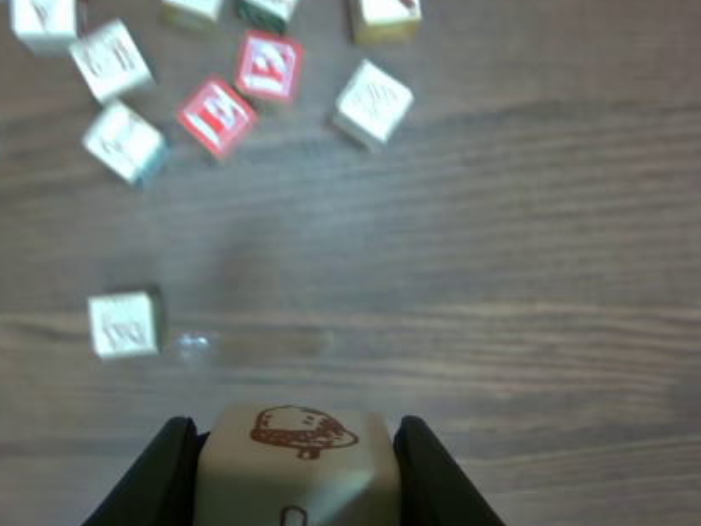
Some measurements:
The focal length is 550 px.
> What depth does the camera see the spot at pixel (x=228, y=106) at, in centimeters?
27.2 cm
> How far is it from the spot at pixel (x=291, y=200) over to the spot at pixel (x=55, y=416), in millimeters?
181 mm
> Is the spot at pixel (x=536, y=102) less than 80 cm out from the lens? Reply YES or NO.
YES
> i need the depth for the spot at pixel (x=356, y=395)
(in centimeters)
32.3 cm
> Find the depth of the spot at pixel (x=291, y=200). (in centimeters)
31.1 cm
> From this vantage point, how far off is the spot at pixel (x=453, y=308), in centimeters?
33.1 cm
